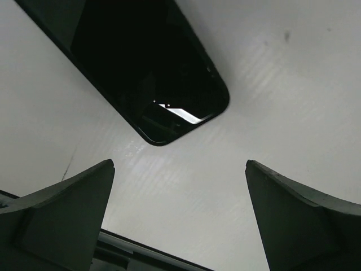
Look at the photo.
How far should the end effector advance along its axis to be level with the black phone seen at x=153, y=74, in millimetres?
about 49 millimetres
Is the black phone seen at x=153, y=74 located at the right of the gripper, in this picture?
no
